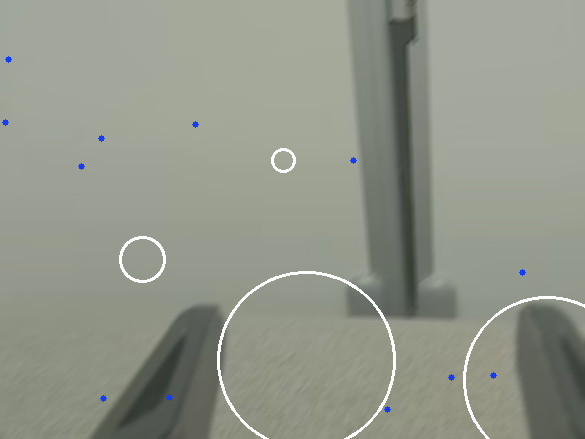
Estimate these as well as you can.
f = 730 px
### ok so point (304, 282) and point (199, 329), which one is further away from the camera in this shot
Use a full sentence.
Out of point (304, 282) and point (199, 329), the one further from the camera is point (304, 282).

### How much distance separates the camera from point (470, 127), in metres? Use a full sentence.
The camera depth at point (470, 127) is 0.645 meters.

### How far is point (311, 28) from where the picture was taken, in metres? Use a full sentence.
The depth of point (311, 28) is 0.655 meters.

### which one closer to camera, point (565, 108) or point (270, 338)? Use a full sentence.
Between point (565, 108) and point (270, 338), the lens is nearest to point (270, 338).

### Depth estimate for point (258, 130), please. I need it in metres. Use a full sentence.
Looking through the camera, point (258, 130) is about 0.704 meters away.

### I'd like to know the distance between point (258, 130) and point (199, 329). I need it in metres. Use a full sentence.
The real-world distance between point (258, 130) and point (199, 329) is approximately 0.613 meters.

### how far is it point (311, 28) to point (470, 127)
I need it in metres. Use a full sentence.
Point (311, 28) and point (470, 127) sit about 0.166 meters from each other.

